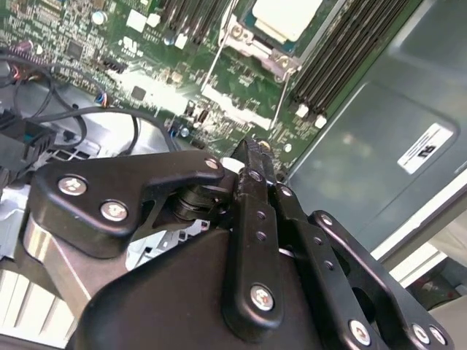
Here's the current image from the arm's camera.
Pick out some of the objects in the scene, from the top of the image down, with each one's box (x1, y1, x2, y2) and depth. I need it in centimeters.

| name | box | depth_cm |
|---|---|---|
| black memory slot | [314, 0, 409, 109] | 25.4 |
| green motherboard | [0, 0, 420, 171] | 25.0 |
| black memory slot | [300, 0, 387, 101] | 23.3 |
| black memory slot | [193, 0, 225, 45] | 22.3 |
| black memory slot | [306, 1, 395, 104] | 24.6 |
| black plastic connector | [101, 57, 128, 74] | 23.8 |
| black cable | [41, 63, 107, 94] | 23.6 |
| black cable | [13, 68, 55, 117] | 24.5 |
| black cable | [53, 90, 88, 150] | 25.4 |
| black plastic connector | [0, 110, 55, 191] | 19.6 |
| black cable | [118, 115, 139, 156] | 28.2 |

